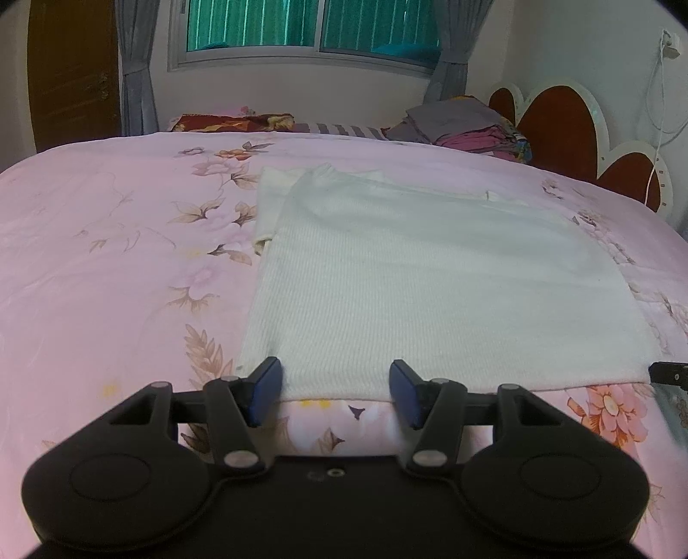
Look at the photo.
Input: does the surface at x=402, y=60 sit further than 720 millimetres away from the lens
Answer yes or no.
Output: Yes
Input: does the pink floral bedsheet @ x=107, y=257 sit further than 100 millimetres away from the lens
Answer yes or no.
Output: Yes
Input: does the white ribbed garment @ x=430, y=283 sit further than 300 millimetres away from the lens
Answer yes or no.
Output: No
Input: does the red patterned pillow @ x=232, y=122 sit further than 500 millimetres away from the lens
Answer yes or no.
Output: Yes
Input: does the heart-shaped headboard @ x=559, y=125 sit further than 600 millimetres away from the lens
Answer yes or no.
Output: Yes
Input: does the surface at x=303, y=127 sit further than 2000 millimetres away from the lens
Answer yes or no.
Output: No
